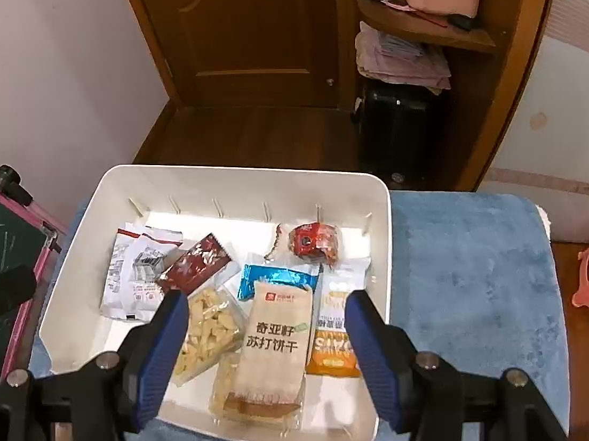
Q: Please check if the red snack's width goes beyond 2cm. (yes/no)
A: yes
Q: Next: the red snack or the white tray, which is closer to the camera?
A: the white tray
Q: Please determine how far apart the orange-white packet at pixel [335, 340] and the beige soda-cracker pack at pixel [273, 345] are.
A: 5.9cm
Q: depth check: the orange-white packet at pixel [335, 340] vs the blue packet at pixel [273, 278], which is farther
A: the blue packet
